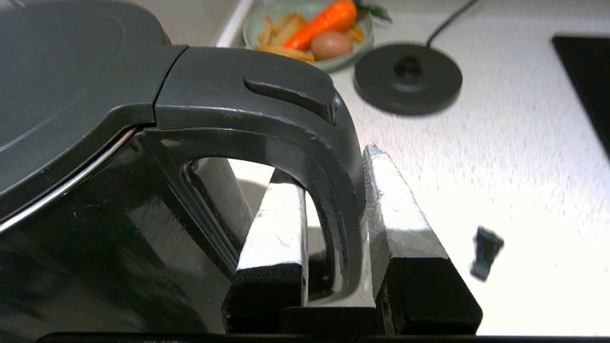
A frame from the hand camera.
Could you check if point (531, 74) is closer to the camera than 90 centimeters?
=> Yes.
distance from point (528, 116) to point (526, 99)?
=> 3.2 centimeters.
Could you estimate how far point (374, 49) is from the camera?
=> 44.3 centimeters.
